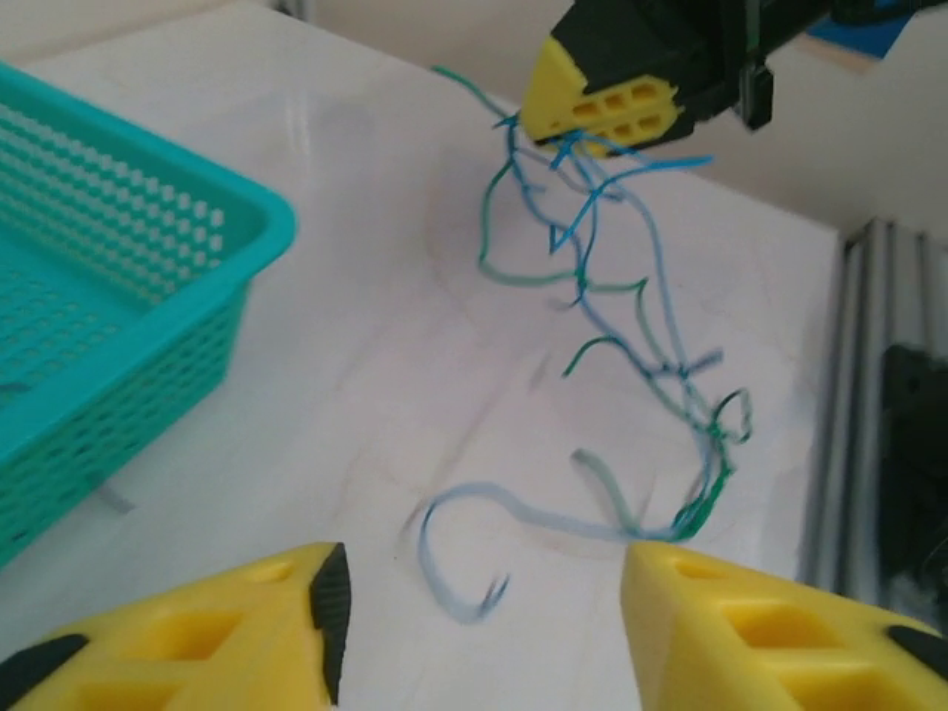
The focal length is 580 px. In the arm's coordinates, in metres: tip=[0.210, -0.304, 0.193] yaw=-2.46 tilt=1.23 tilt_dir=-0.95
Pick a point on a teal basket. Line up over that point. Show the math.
Teal basket: pixel (137, 243)
Going straight down, the gripper lands: below the picture
Gap right in the picture: about -0.170 m
Gap up in the picture: about 0.222 m
Picture right, in the arm's axes = (cos(yaw), sin(yaw)) = (cos(-2.46), sin(-2.46)) = (-0.777, -0.630)
Picture up, in the arm's axes = (-sin(yaw), cos(yaw)) = (0.630, -0.777)
Move = gap right * picture right + gap up * picture up = -0.170 * (-0.777, -0.630) + 0.222 * (0.630, -0.777) = (0.272, -0.065) m
New position = tip + move = (0.210, -0.304) + (0.272, -0.065) = (0.482, -0.369) m
Distance to move = sqrt(0.272^2 + (-0.065)^2) = 0.280 m
Lined up before moving (within 0.02 m)? 0.280 >= 0.02, so no
